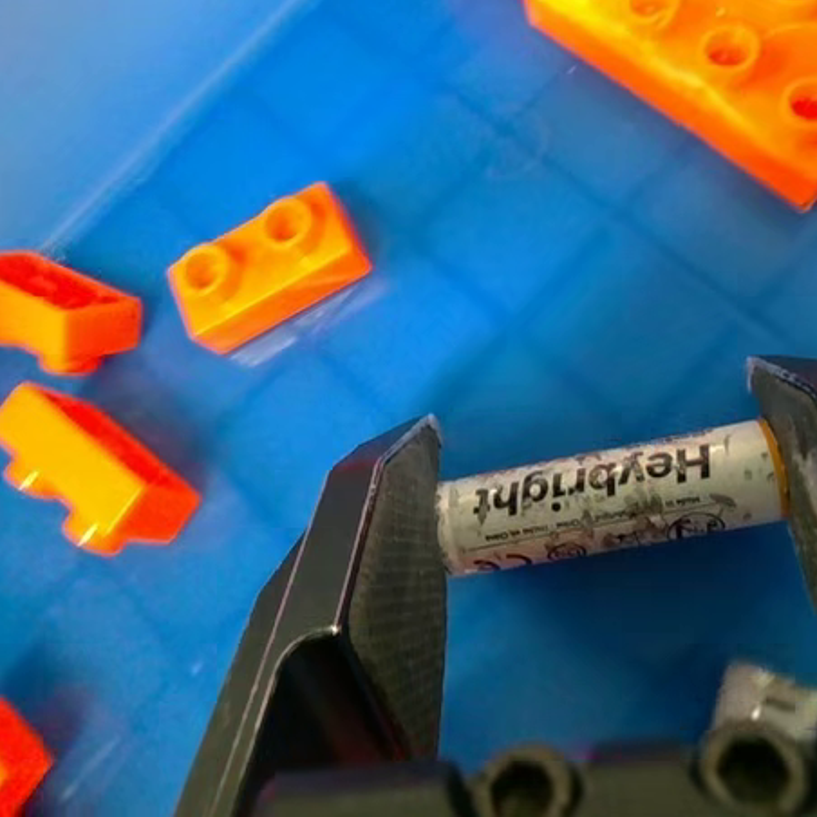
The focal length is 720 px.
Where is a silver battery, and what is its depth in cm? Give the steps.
Location: (597, 490)
Endpoints: (438, 530), (781, 467)
Span in the image = √((781 − 438)² + (530 − 467)²) = 349 px
Physical span ≈ 4.6 cm
Depth = focal length × physical span ÷ span in the image = 720 × 4.6 ÷ 349 = 9.5 cm
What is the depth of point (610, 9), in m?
0.116
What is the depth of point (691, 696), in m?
0.097
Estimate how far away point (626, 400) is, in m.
0.112
